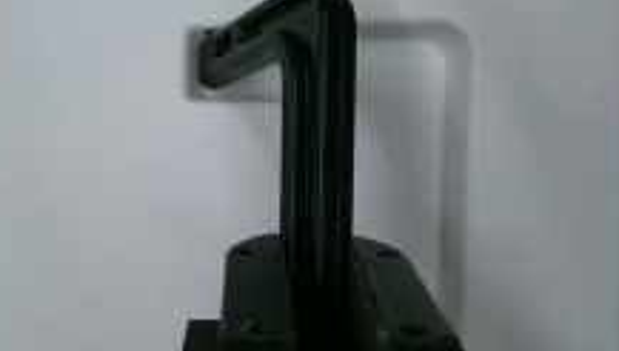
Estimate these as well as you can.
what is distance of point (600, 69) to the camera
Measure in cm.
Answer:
around 15.8 cm
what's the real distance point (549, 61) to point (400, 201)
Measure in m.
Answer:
around 0.049 m
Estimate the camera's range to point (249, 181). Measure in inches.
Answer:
around 6.3 in
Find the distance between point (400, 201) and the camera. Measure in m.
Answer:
around 0.159 m
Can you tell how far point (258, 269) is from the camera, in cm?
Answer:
around 9.3 cm
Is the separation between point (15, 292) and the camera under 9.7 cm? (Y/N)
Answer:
N
